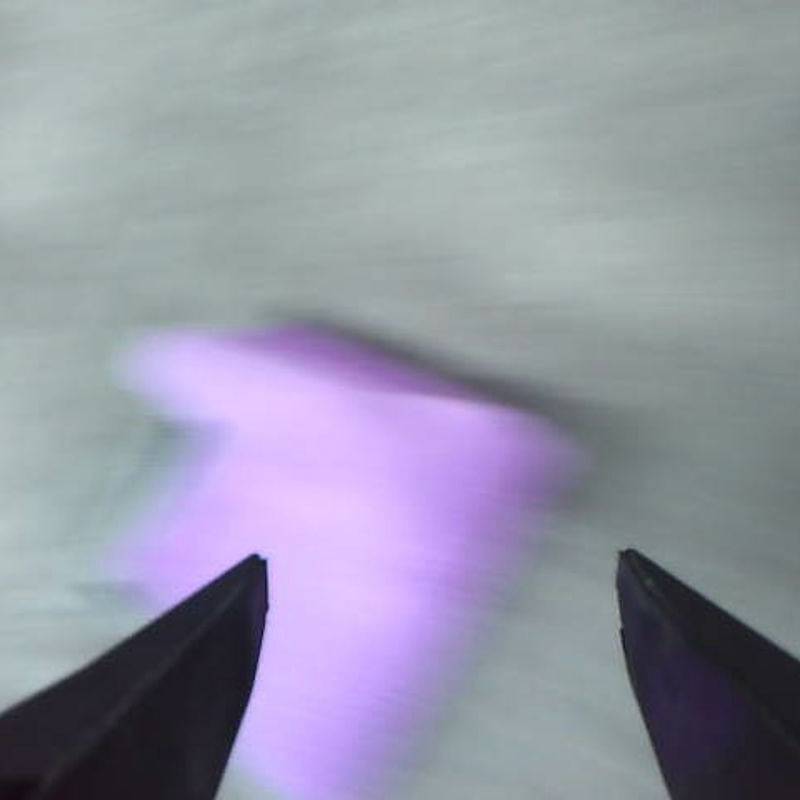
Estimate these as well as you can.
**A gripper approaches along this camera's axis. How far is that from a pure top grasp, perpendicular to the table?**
31 deg.

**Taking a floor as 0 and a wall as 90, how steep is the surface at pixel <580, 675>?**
0 deg.

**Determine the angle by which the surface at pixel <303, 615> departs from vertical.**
88 deg.

